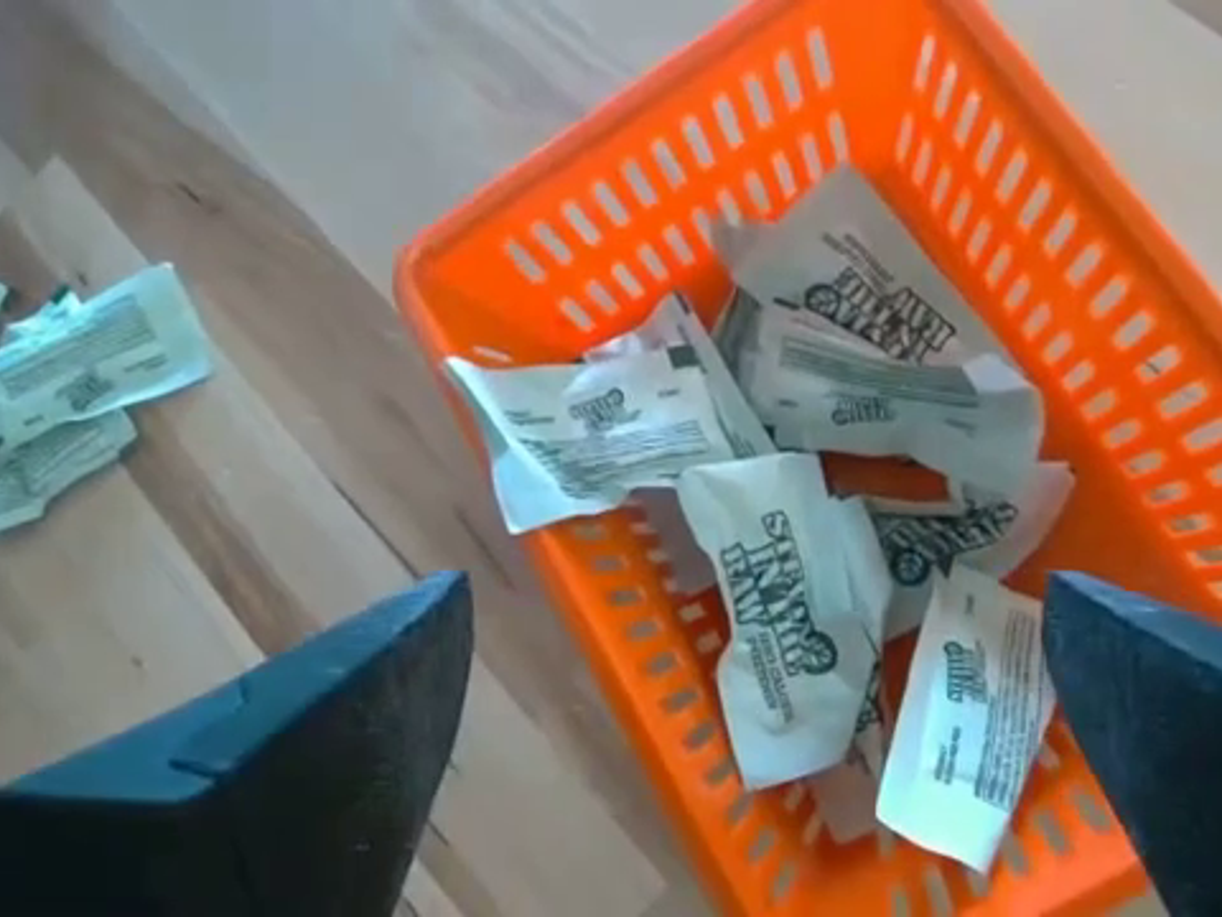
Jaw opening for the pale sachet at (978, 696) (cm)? About 2.5 cm.
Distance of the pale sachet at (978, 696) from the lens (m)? About 0.149 m.
